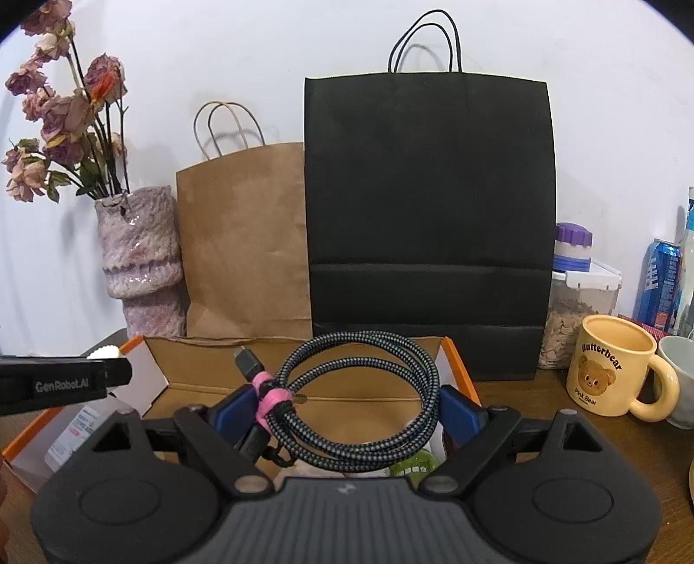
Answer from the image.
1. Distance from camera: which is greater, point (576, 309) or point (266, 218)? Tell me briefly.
Looks like point (266, 218).
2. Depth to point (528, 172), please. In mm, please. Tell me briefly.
Close to 259 mm.
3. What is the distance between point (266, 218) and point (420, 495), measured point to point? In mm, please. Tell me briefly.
About 374 mm.
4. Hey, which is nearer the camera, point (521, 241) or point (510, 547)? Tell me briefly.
Point (510, 547) is nearer.
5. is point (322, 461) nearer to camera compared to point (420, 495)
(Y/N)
N
